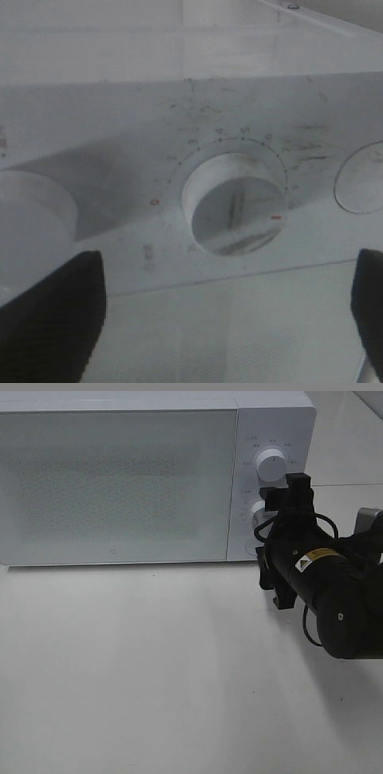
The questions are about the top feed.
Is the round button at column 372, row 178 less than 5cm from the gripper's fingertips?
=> no
